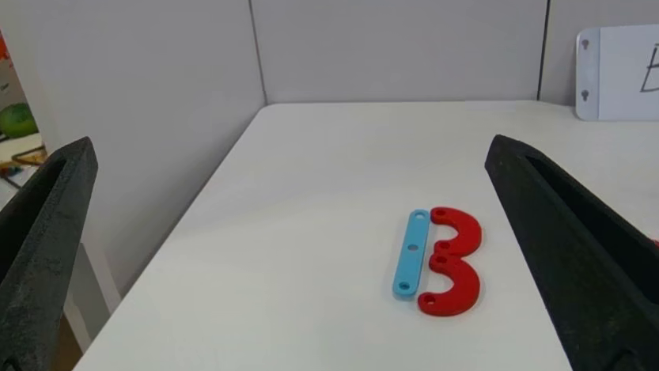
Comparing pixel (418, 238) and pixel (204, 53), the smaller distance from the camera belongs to pixel (418, 238).
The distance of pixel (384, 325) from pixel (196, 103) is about 0.384m.
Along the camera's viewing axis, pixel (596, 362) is 0.093m out.
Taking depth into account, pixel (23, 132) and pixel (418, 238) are 0.748m apart.
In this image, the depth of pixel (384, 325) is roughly 0.421m.
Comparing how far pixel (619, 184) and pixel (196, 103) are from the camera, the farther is pixel (196, 103).
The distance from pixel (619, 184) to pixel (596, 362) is 0.520m.
